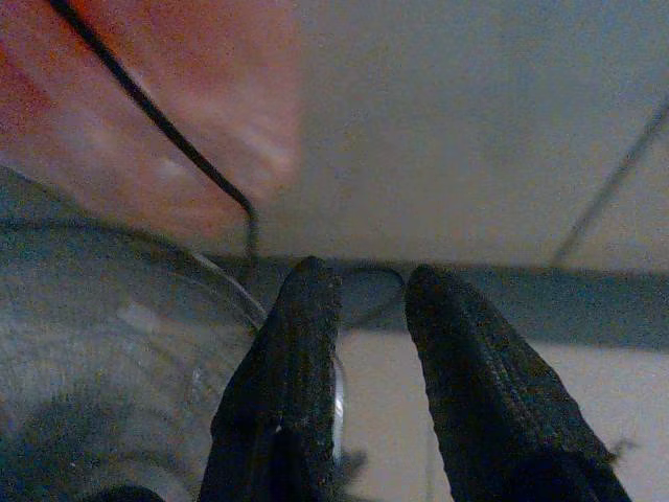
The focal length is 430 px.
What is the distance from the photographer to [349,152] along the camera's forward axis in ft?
1.31

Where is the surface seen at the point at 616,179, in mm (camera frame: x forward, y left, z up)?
(375, -246, 63)

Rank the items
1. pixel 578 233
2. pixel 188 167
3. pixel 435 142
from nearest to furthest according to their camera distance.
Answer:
pixel 188 167 → pixel 435 142 → pixel 578 233

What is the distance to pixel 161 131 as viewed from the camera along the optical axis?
0.747 ft

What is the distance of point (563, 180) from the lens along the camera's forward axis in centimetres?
38.9

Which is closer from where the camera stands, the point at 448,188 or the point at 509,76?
the point at 509,76

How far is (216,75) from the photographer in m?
0.21

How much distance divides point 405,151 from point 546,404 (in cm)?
34.3

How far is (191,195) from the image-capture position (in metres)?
0.28

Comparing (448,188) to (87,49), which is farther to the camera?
(448,188)

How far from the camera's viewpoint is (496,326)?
0.07 meters

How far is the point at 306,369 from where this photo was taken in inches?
2.72

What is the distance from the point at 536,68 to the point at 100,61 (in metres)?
0.26

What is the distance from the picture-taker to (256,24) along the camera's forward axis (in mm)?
201

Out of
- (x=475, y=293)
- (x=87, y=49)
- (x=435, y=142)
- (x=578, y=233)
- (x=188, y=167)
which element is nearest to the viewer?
(x=475, y=293)

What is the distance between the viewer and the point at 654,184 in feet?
1.22

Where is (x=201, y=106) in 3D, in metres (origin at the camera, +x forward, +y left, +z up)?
(0.223, 0.073, 0.076)

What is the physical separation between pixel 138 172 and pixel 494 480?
9.90 inches

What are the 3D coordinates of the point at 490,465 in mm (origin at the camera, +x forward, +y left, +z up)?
(63, -23, -32)

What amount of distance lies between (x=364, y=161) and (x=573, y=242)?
27.2cm

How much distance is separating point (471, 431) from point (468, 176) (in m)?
0.37

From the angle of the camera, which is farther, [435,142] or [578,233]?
[578,233]

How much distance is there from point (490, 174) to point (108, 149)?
317 millimetres
